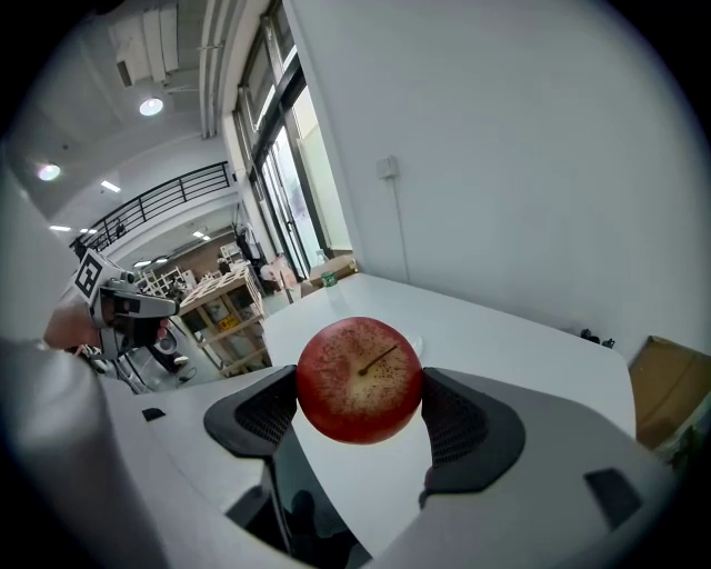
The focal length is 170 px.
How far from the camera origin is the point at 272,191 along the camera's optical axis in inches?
92.41

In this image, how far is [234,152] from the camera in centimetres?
250.5

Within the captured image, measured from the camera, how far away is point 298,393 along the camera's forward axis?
0.249 feet

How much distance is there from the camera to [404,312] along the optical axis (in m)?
0.523

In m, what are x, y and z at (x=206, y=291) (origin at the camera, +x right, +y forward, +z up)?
(-1.010, 0.911, -0.046)

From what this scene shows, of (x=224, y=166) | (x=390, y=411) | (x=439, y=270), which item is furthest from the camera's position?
(x=224, y=166)

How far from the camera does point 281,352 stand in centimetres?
48.9

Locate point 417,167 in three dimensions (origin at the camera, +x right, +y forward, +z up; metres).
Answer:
(0.224, 0.520, 0.430)

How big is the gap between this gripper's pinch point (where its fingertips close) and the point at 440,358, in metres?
0.326

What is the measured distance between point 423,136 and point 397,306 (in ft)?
1.986

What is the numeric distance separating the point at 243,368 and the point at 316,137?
1.940 meters

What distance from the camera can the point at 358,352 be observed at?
78 mm

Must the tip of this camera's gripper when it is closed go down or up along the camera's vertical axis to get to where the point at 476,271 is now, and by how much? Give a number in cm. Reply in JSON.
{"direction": "up", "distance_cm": 10.0}

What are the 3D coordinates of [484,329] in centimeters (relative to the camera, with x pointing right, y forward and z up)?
(33.1, 36.1, -11.5)

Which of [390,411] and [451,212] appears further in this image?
[451,212]

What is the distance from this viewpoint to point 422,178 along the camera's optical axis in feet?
1.727

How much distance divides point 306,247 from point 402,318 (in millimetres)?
2002

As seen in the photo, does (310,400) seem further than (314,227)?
No

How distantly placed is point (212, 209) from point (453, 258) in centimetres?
459.0

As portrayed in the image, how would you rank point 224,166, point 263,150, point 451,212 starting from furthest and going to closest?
point 224,166
point 263,150
point 451,212

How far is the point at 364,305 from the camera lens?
24.82 inches

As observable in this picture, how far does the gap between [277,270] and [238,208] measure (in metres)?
2.571

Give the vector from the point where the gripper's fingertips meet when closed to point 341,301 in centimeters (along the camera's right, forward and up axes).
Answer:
(-5.3, 59.8, -1.8)

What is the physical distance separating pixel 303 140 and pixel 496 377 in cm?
207.9

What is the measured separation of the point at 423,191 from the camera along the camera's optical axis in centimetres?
55.0

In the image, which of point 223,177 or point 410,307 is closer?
point 410,307

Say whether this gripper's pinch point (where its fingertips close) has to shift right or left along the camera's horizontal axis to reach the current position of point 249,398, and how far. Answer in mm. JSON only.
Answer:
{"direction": "left", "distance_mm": 34}
